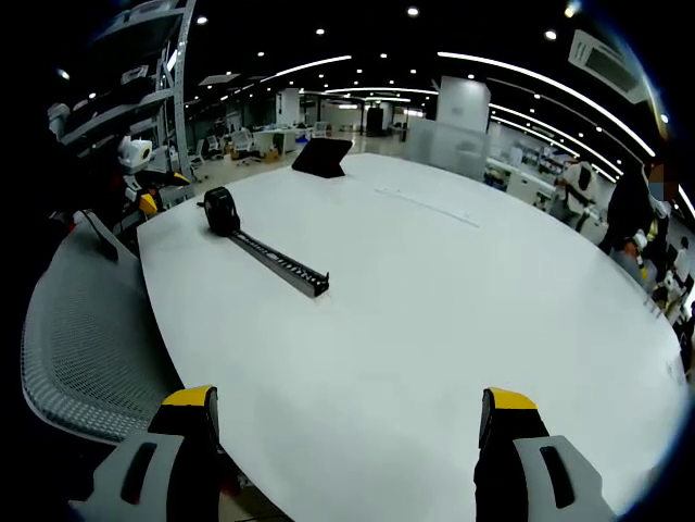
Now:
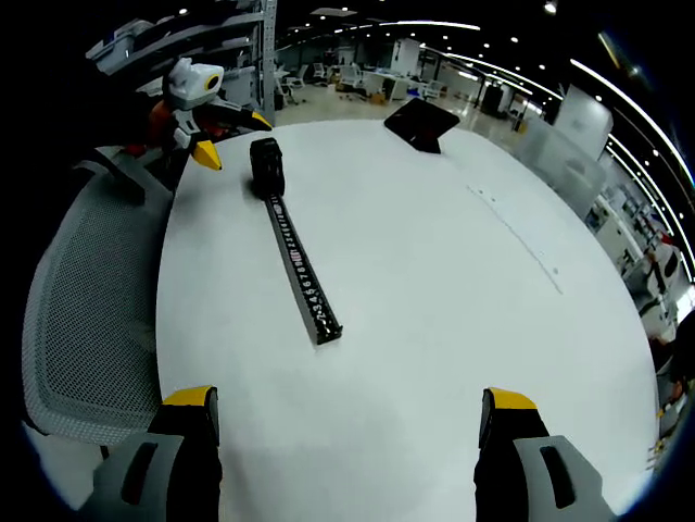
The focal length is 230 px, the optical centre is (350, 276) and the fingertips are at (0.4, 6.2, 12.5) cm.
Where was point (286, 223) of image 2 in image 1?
[252, 242]
